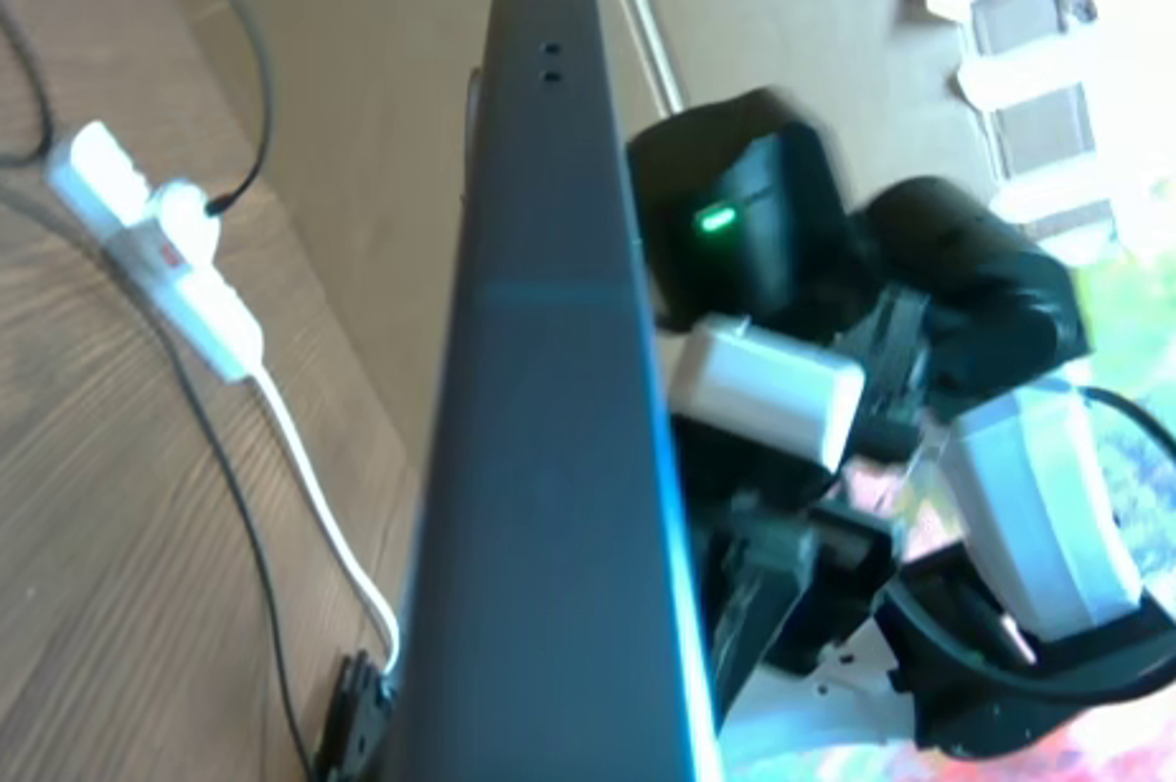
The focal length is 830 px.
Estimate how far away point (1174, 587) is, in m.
1.105
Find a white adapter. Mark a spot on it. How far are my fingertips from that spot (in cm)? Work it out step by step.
Where the fingertips would meet: at (481, 689), depth ≈ 9.5 cm
White adapter: at (158, 232), depth ≈ 53.2 cm
Ahead = object depth − fingertip depth = 53.2 − 9.5 = 43.7 cm
Right of the fingertips ≈ -21.3 cm
Down from the fingertips ≈ -14.1 cm
Straight-line distance = √(ahead² + right² + down²) = √(43.7² + (-21.3)² + (-14.1)²) = 50.6 cm
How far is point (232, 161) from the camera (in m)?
0.837
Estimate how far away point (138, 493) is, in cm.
48.4
